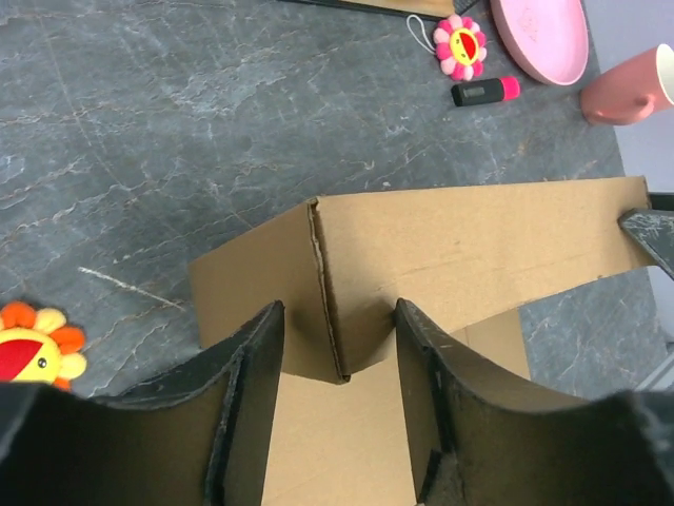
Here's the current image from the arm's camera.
Which lies at a greater distance from the gripper's fingertips, the plush toy near (x=40, y=347) or the flower toy near (x=459, y=39)?
flower toy
In the picture, is the paper box near (x=471, y=252) further left or further right than the plush toy near (x=40, y=347)?
right
Using the paper box near (x=471, y=252) as the anchor, which vertical direction in the image is the plush toy near (x=40, y=347)? Answer up or down.
down
With respect to the camera, is the flower toy near (x=459, y=39) moved farther or closer when it's brought to the paper box near (x=471, y=252)?
closer
